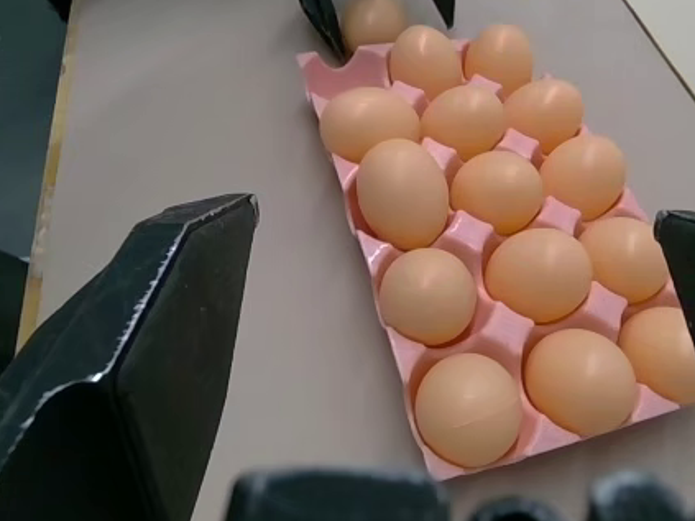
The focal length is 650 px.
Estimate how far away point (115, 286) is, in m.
0.066
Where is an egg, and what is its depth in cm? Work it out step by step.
Position in the image: (465, 405)
Endpoints: (429, 370), (508, 449)
Size in pixels = sqrt((508 - 429)^2 + (449 - 370)^2) = 112 px
Real size ≈ 3.8 cm
Distance = focal length * real size / size in pixels = 650 * 3.8 / 112 = 22.1 cm
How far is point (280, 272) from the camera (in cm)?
29.4
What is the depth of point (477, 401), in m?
0.224
